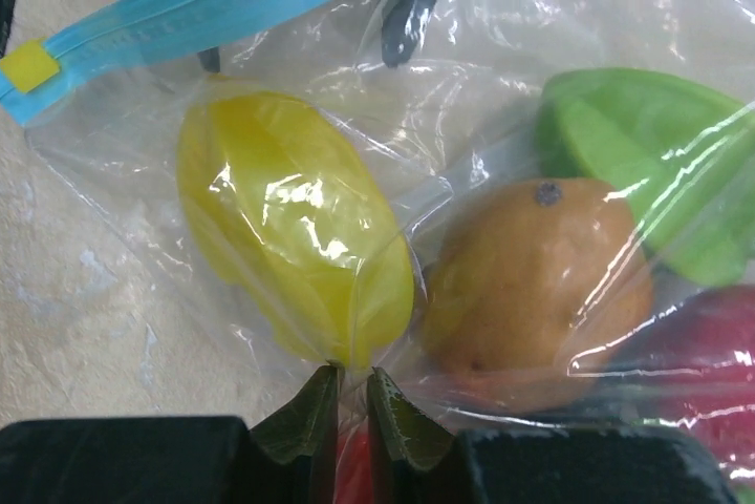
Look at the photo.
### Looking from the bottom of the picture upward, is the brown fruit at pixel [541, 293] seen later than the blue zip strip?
no

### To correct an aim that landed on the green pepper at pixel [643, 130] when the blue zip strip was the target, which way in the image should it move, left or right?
left

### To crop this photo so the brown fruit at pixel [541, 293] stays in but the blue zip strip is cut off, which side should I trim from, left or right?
left

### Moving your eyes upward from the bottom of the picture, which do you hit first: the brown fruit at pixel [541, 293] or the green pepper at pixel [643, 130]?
the brown fruit

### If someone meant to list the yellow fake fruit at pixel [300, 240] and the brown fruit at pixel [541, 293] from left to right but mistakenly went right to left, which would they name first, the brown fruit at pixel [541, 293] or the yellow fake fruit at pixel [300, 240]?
the brown fruit

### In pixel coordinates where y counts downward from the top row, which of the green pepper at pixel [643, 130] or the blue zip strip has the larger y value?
the green pepper

